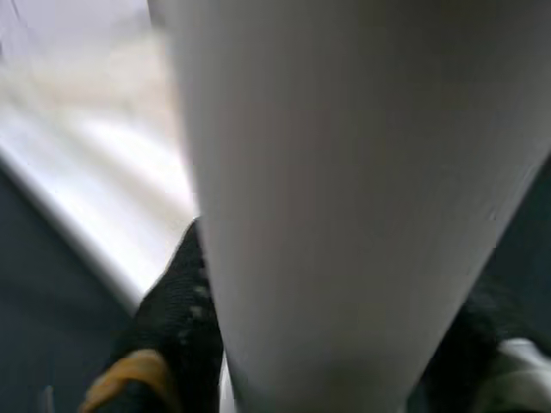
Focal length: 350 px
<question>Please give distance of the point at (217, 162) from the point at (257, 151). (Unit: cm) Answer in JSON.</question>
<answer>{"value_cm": 0.8}</answer>
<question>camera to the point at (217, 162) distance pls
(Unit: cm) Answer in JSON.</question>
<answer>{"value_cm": 5.0}</answer>
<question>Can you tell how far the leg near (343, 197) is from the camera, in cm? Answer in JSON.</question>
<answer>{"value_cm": 4.6}</answer>
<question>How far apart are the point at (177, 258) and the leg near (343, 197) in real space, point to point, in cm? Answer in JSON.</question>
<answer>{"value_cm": 3.8}</answer>
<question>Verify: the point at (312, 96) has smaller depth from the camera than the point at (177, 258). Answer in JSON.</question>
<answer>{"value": true}</answer>
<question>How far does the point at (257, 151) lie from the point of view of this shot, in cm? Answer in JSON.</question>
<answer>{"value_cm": 4.6}</answer>
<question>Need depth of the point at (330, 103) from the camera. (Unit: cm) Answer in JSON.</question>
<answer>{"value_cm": 4.1}</answer>
